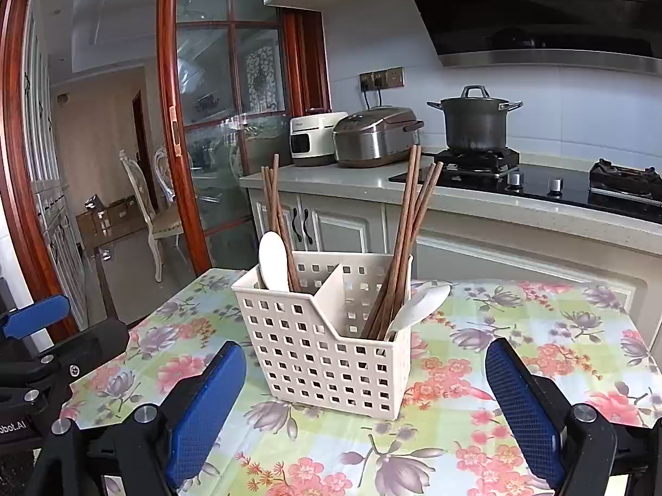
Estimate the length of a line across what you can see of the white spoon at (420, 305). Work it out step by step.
Real span: about 6.7 cm
Edge pixels: (386, 333), (448, 283)
Span in the image = sqrt((448 - 386)^2 + (333 - 283)^2) = 80 px
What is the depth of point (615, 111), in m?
0.809
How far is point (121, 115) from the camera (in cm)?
398.8
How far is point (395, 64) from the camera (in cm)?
131.8
